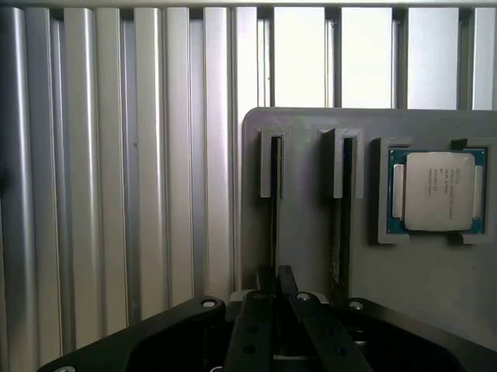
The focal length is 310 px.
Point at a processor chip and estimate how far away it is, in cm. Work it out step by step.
Pixel: (439, 177)
Edge pixels: (437, 230), (440, 152)
Span in pixels = √((440 − 437)² + (230 − 152)²) = 78 px
Actual span ≈ 4.1 cm
Distance from the camera = focal length × actual span ÷ span in pixels = 310 × 4.1 ÷ 78 = 16.3 cm
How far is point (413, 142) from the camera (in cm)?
17.2
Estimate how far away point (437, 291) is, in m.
0.176
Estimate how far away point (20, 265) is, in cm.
18.1
